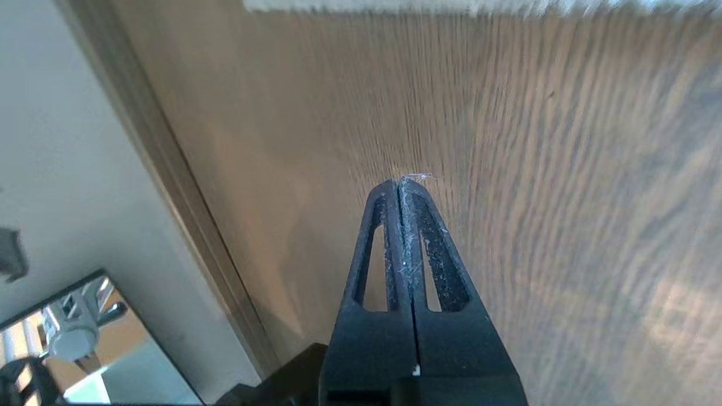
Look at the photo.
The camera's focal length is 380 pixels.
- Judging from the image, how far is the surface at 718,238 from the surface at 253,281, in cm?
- Just about 84.1 centimeters.
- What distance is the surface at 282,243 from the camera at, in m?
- The camera is 0.633 meters from the surface at 282,243.
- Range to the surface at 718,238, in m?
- About 0.183 meters from the camera.
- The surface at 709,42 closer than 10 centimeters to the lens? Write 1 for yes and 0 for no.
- 0
